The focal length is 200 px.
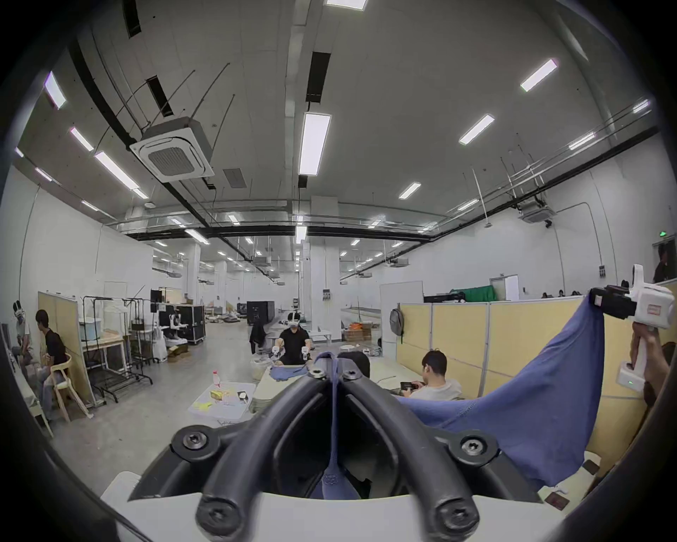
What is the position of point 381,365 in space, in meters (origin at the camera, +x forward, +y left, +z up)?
(2.817, -0.655, -1.420)

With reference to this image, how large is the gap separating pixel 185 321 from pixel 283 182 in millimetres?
5256

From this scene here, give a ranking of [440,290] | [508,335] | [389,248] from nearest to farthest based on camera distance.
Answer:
1. [508,335]
2. [440,290]
3. [389,248]

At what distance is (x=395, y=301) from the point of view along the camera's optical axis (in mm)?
3637

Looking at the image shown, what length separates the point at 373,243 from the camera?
810.7 centimetres

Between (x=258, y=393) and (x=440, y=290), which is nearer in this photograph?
(x=258, y=393)

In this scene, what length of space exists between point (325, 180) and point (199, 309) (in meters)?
5.834

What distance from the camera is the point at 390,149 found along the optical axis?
179.55 inches

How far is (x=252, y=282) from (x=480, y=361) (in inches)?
288.50

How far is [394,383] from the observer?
2.102m

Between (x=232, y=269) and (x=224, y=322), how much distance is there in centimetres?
213.7

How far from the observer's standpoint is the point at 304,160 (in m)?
2.432

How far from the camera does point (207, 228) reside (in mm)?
5234

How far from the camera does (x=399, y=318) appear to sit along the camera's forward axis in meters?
3.190

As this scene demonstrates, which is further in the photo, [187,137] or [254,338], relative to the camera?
[254,338]

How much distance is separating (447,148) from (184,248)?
29.627ft

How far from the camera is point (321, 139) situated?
2.058 meters

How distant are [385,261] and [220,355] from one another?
269.55 inches

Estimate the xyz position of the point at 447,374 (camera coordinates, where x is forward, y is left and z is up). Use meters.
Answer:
(2.007, -1.328, -1.242)

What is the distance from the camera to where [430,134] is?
3.838 m

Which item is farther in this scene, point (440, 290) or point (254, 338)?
point (440, 290)

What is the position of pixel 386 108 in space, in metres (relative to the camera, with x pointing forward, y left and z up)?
(3.236, -1.017, 3.467)

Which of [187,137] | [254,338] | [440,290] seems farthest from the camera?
[440,290]
